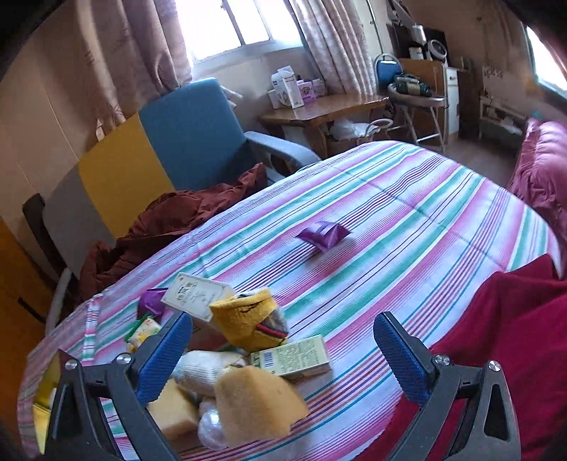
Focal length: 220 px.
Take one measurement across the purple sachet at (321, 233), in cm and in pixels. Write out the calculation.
True size: about 4.3 cm
Edges: (313, 223), (333, 247)
Apparent size = sqrt((333 - 313)^2 + (247 - 223)^2) = 31 px
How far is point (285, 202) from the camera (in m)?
0.409
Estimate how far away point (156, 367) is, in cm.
6.8
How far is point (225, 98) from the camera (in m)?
0.768
